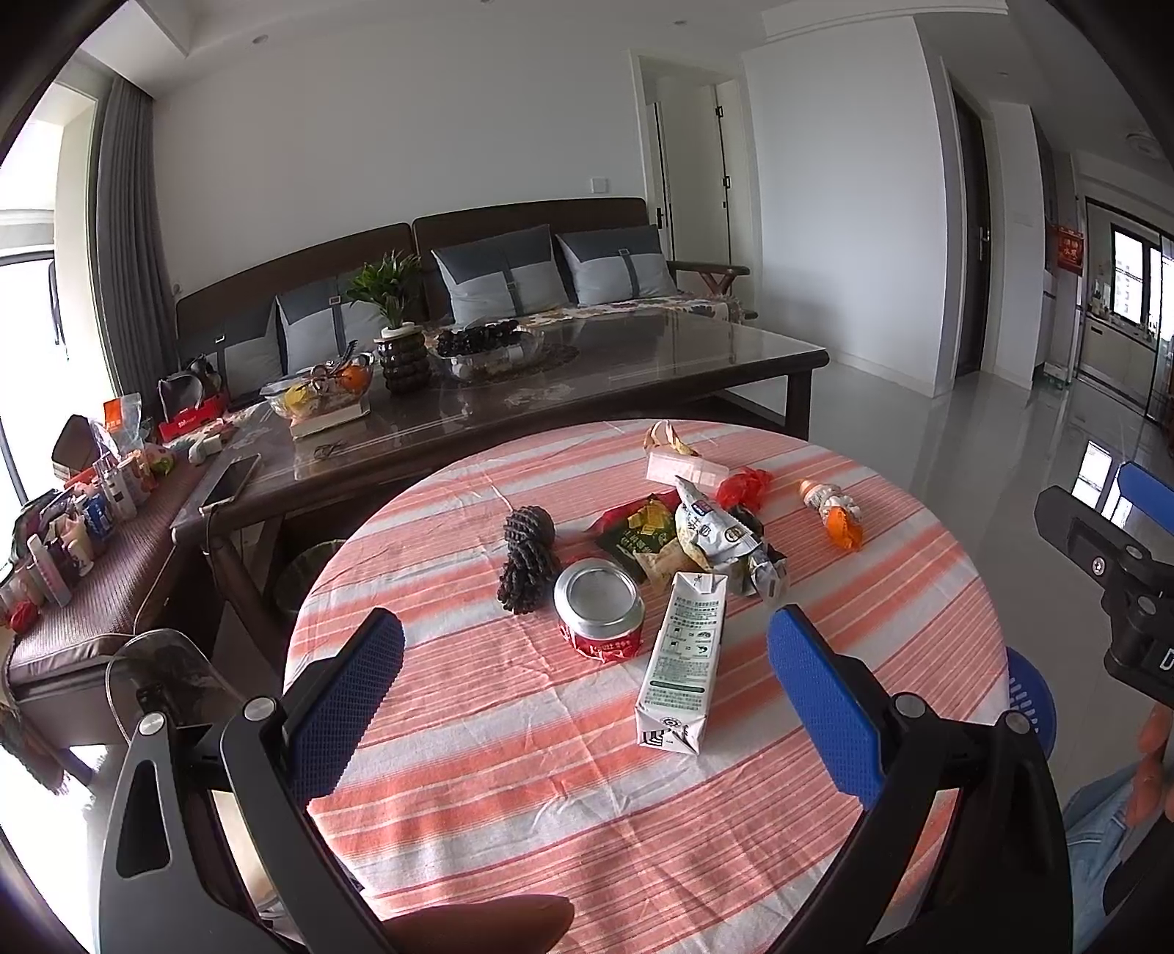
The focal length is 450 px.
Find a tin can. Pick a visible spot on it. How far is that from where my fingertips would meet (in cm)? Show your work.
Where the fingertips would meet: at (585, 609), depth ≈ 13.1 cm
Tin can: at (599, 606), depth ≈ 29.7 cm
Ahead = object depth - fingertip depth = 29.7 - 13.1 = 16.6 cm
Right of the fingertips ≈ 0.9 cm
Down from the fingertips ≈ 4.3 cm
Total distance = √(ahead² + right² + down²) = √(16.6² + 0.9² + 4.3²) = 17.2 cm
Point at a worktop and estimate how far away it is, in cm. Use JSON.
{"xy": [514, 793], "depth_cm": 22.2}
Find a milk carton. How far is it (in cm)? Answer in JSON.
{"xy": [679, 661], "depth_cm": 24.5}
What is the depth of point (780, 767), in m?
0.215
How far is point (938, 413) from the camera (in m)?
1.797
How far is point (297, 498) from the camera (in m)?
0.556
